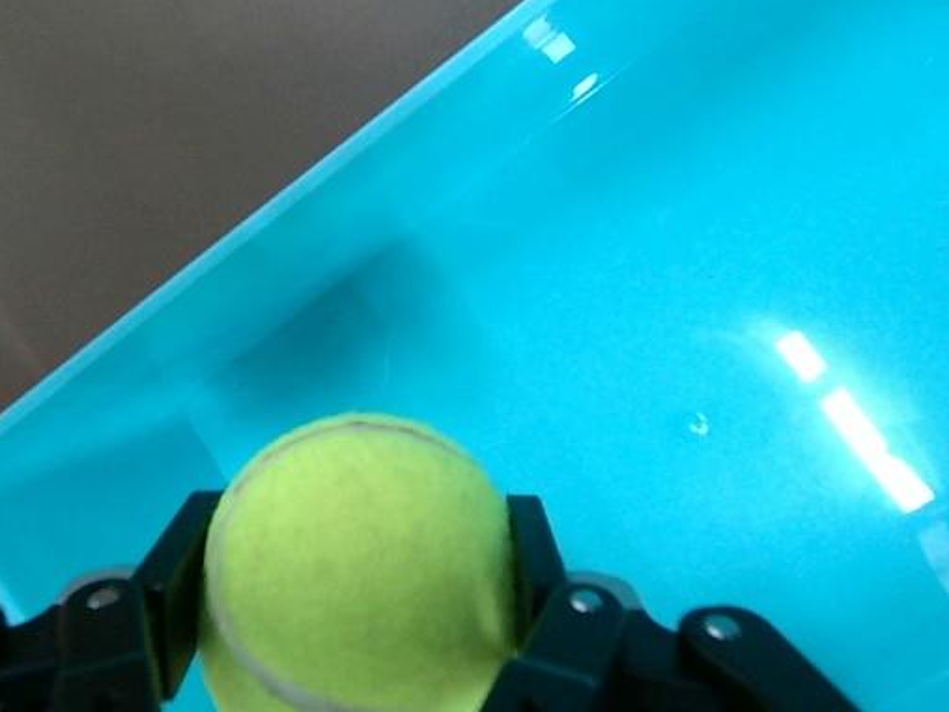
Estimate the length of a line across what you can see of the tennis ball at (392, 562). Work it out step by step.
Real size ≈ 5.6 cm
Edges: (204, 562), (510, 562)
Size in the image = 510 - 204 = 306 px
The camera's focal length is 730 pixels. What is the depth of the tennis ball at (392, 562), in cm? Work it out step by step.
Distance from the camera = focal length * real size / size in the image = 730 * 5.6 / 306 = 13.4 cm
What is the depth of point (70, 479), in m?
0.217
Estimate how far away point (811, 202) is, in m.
0.245
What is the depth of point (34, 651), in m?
0.108
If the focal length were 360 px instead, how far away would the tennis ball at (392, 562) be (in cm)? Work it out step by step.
Distance from the camera = focal length * real size / size in the image = 360 * 5.6 / 306 = 6.6 cm
